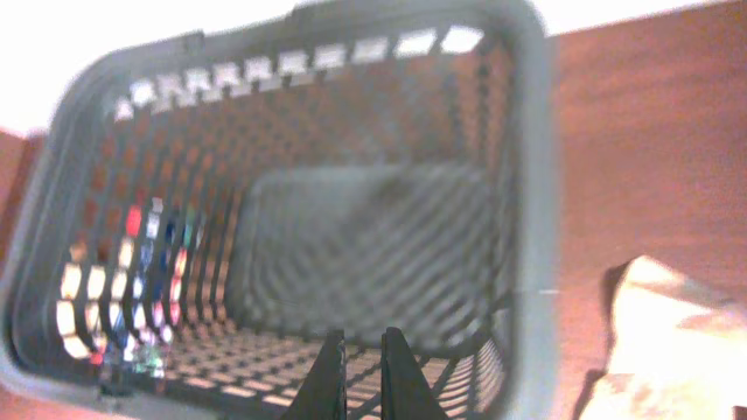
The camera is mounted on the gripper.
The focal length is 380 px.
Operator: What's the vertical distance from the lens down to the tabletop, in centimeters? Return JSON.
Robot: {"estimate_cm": 47.2}
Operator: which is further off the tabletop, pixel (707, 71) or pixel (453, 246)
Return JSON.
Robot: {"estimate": "pixel (453, 246)"}
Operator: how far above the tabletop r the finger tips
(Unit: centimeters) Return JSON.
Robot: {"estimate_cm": 37.8}
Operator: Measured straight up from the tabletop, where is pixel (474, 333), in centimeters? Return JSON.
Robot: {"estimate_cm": 3.6}
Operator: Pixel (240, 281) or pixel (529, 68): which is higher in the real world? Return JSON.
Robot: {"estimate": "pixel (529, 68)"}
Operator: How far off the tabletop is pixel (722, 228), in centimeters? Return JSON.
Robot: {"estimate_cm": 0.0}
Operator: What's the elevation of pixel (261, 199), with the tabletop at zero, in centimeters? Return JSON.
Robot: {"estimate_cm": 6.5}
